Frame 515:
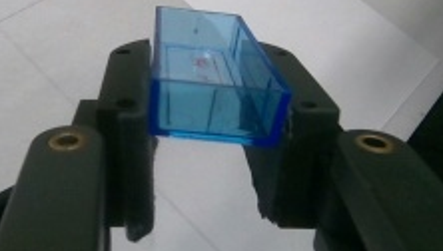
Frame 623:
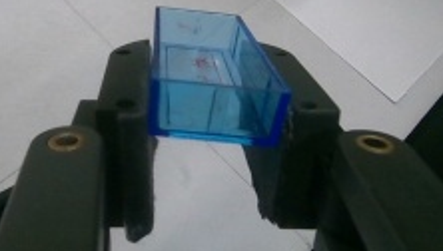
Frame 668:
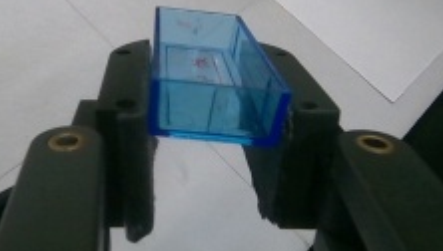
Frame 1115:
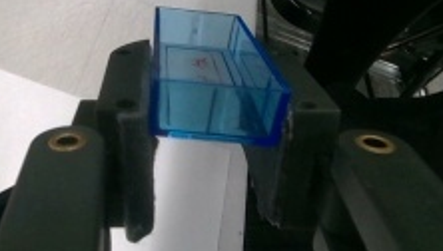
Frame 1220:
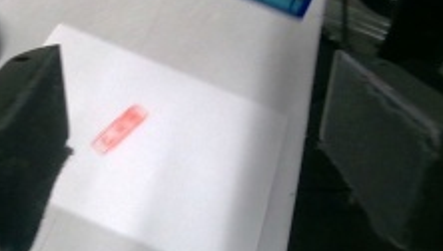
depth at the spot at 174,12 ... 28.4 centimetres
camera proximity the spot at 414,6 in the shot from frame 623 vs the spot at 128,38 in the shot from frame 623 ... the spot at 128,38 in the shot from frame 623
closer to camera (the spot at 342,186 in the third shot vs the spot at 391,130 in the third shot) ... the spot at 342,186 in the third shot
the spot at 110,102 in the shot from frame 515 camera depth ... 8.2 centimetres
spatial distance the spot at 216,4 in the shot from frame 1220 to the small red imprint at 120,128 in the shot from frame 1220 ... 12.4 centimetres
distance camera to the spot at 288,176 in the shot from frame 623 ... 9.3 centimetres
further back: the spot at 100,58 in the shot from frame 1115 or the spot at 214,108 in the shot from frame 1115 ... the spot at 100,58 in the shot from frame 1115
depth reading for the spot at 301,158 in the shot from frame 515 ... 8.9 centimetres
